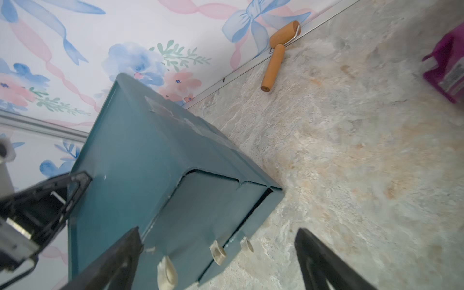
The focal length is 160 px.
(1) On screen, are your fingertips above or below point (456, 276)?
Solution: The fingertips appear above point (456, 276) in the image.
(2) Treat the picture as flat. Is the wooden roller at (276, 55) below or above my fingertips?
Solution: In the picture, the wooden roller at (276, 55) is above the fingertips.
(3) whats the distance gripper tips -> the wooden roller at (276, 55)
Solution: My estimate: 34.6 cm.
